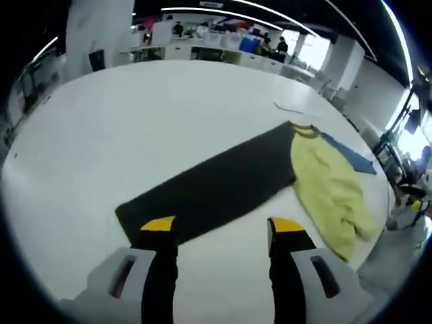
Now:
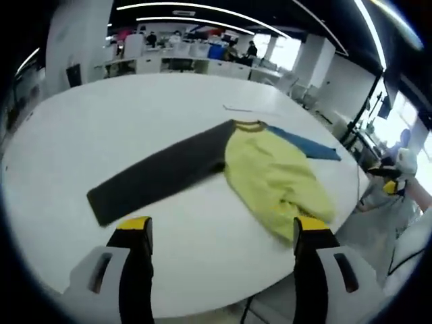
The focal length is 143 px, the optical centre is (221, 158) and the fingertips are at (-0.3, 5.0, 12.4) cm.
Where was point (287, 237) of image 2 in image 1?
[345, 258]
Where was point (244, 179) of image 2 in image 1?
[311, 195]
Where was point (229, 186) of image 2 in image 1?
[299, 201]
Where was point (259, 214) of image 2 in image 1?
[324, 234]
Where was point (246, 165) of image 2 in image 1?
[311, 177]
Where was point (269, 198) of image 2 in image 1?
[332, 216]
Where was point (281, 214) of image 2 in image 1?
[344, 234]
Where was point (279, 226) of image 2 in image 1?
[340, 246]
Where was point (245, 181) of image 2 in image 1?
[311, 196]
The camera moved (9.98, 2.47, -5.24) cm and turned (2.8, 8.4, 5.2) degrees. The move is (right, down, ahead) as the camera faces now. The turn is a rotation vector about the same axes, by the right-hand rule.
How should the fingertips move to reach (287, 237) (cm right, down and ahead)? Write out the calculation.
Same point in image 1: (345, 258)
Lens distortion: too large to triangulate
Depth by eye ≈ 20.8 cm
Right of the camera ≈ 11.7 cm
Down from the camera ≈ 14.3 cm
From the fingertips = (right, down, depth) − fingertips = (11.7, 14.3, 20.8) − (-0.3, 5.0, 12.4) = (12.0, 9.3, 8.4) cm
Between the fingers? no
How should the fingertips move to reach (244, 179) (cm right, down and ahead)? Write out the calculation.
Same point in image 1: (311, 195)
Lens distortion: too large to triangulate
Depth by eye ≈ 30.2 cm
Right of the camera ≈ 4.9 cm
Down from the camera ≈ 4.6 cm
From the fingertips = (right, down, depth) − fingertips = (4.9, 4.6, 30.2) − (-0.3, 5.0, 12.4) = (5.2, -0.4, 17.8) cm
Between the fingers? no
